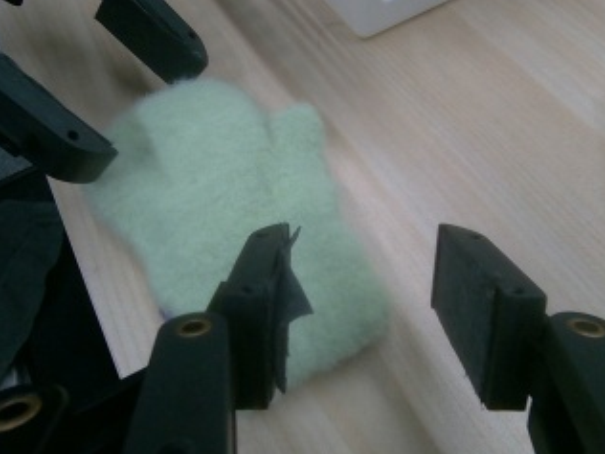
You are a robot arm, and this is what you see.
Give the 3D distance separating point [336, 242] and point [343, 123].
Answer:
About 7.2 cm.
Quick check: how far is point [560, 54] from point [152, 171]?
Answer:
About 17.0 cm.
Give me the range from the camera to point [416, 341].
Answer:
About 12.8 cm.
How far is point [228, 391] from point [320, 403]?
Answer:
About 8.1 cm.
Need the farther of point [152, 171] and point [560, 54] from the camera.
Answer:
Point [560, 54].
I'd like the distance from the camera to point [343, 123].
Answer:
About 16.8 cm.
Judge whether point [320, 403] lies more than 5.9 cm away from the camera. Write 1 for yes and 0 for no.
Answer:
1
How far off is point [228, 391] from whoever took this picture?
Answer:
About 5.1 cm.
